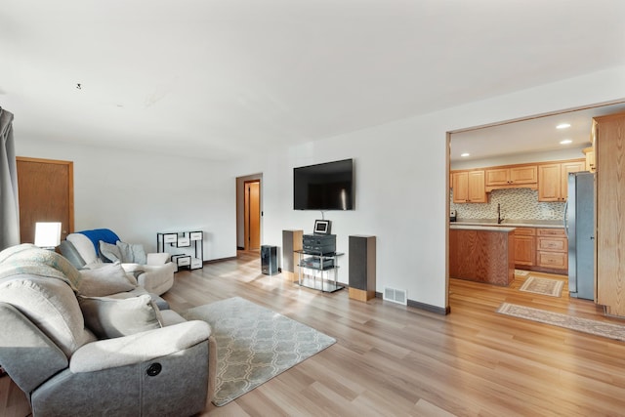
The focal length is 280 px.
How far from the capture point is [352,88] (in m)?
2.69

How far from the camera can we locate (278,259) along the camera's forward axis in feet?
18.0

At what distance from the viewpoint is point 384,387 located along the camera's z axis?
1.99 m

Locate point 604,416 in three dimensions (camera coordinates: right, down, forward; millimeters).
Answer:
(1769, 1262, 1692)

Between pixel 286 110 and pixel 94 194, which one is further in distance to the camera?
pixel 94 194

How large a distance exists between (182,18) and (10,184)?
2.20 m

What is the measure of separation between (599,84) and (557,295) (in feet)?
9.61

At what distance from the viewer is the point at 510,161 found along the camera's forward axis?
5.77 meters

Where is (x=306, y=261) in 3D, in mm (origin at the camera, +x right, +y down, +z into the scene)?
(-102, 850, 4496)

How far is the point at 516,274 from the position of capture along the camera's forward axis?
511cm

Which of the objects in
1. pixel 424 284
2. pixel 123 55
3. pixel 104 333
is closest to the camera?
pixel 104 333

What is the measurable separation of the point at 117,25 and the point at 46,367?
1.93m

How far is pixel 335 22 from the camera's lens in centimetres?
172

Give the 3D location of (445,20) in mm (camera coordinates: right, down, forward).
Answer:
(820, -1153, 1715)

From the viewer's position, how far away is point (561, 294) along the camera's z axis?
3.96 metres

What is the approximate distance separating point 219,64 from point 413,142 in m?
2.47

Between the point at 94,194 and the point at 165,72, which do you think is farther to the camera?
the point at 94,194

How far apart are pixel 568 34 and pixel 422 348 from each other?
2.61 metres

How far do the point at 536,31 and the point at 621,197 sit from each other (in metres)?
2.47

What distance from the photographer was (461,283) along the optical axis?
461 centimetres

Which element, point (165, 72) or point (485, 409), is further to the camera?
point (165, 72)

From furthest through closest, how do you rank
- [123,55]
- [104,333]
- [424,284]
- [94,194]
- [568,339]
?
[94,194], [424,284], [568,339], [123,55], [104,333]

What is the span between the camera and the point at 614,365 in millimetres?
2219
